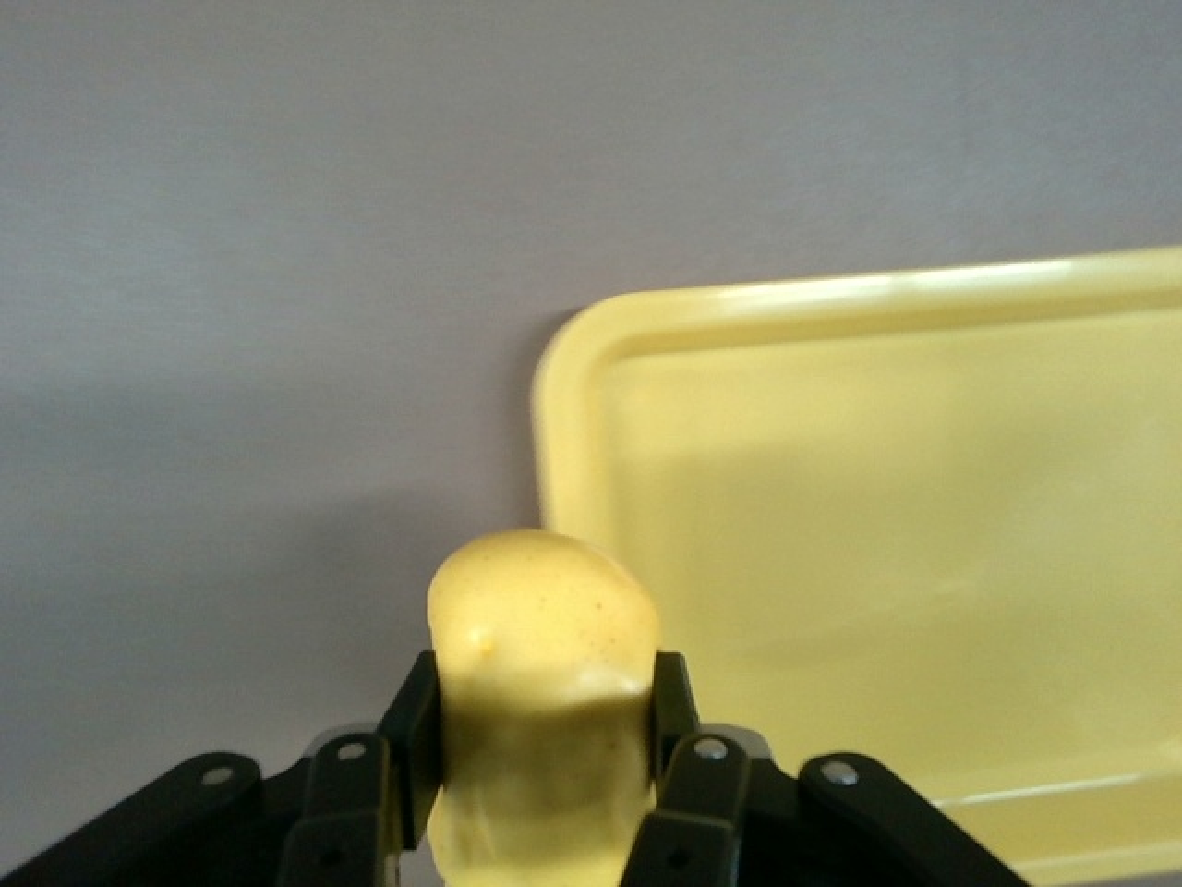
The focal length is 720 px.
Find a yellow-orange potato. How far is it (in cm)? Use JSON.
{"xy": [540, 647], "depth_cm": 13.6}
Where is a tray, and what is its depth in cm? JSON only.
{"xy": [887, 557], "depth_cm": 27.7}
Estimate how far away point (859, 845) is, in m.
0.096
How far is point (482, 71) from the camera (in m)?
0.228
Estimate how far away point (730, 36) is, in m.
0.231
